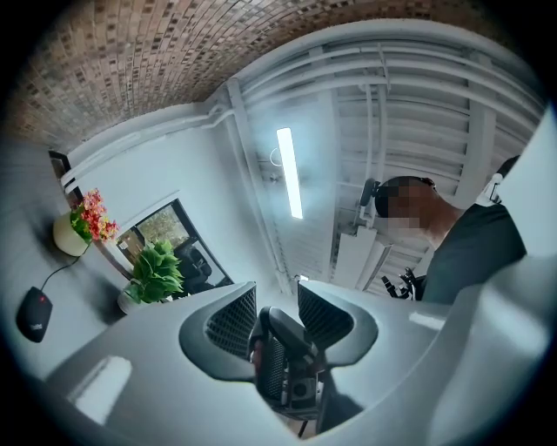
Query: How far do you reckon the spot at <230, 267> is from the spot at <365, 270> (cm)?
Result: 315.3
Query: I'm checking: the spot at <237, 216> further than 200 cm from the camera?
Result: yes
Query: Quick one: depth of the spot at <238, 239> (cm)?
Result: 325.3
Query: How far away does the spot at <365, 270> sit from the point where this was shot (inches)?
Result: 83.7
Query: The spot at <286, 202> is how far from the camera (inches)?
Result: 108.1
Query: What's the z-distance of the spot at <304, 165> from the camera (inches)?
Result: 80.6
